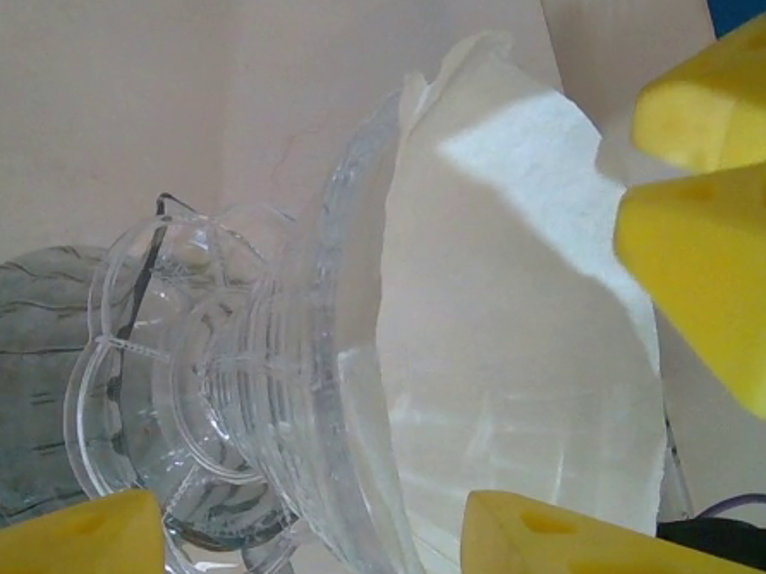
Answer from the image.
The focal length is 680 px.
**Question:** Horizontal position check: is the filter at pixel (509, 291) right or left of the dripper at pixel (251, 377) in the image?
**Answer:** right

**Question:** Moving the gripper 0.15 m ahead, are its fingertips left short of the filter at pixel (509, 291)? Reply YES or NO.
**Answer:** NO

